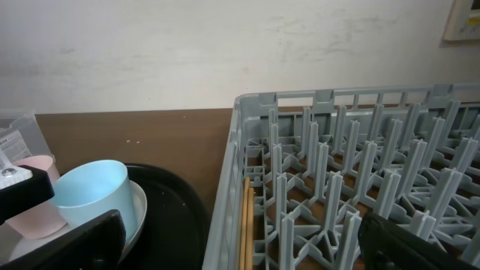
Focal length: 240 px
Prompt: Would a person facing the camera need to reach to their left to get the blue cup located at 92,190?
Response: No

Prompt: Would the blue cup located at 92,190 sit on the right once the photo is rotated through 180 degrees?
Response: Yes

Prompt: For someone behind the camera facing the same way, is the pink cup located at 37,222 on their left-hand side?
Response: Yes

